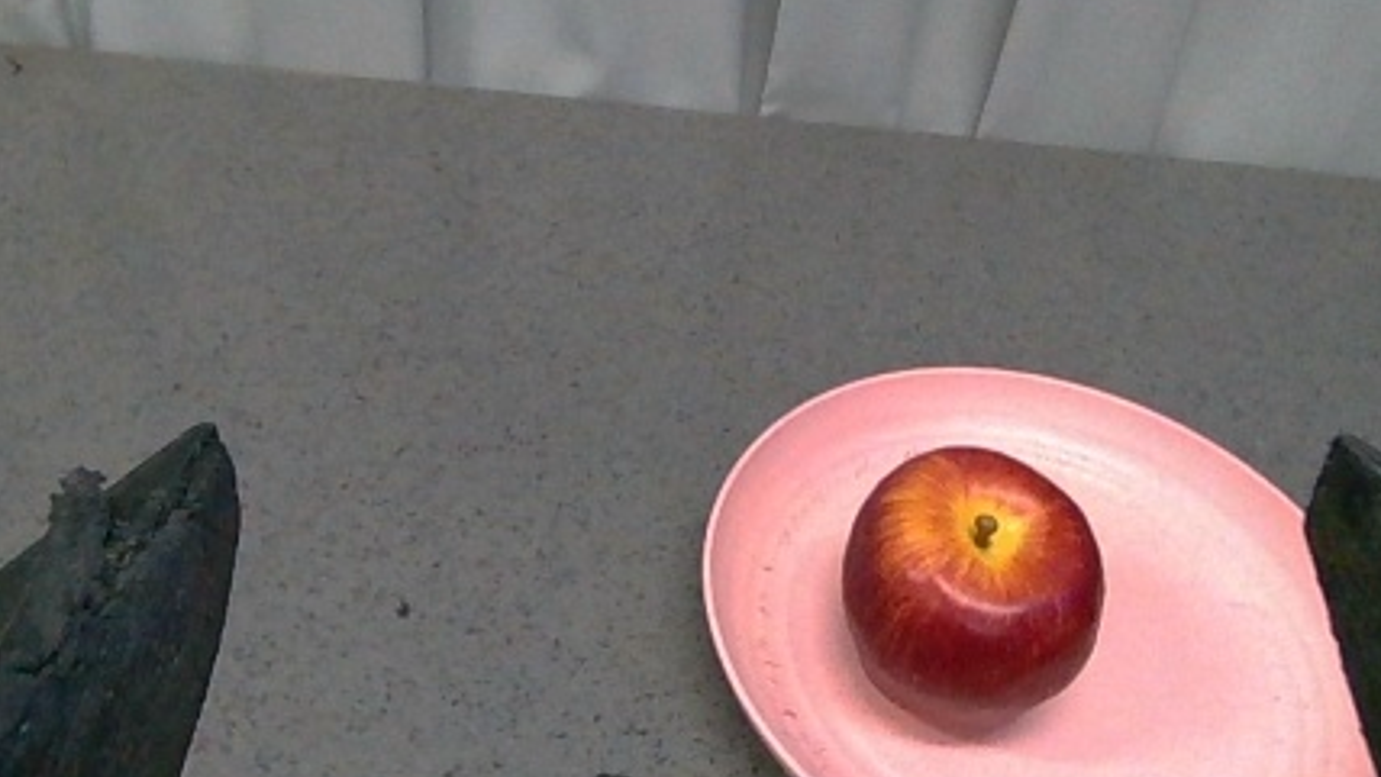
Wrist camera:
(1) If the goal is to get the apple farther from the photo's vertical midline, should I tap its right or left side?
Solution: Left
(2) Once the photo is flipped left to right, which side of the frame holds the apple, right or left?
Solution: Left
